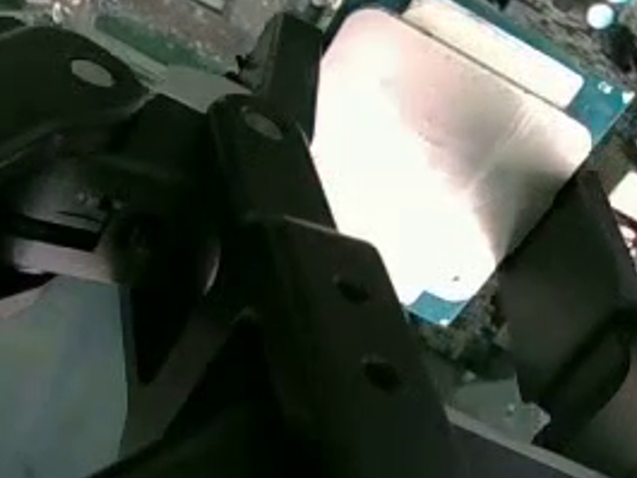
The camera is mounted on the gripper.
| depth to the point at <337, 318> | 84 mm |
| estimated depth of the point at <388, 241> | 159 mm |
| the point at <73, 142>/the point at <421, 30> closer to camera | the point at <73, 142> |
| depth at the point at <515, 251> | 161 mm |
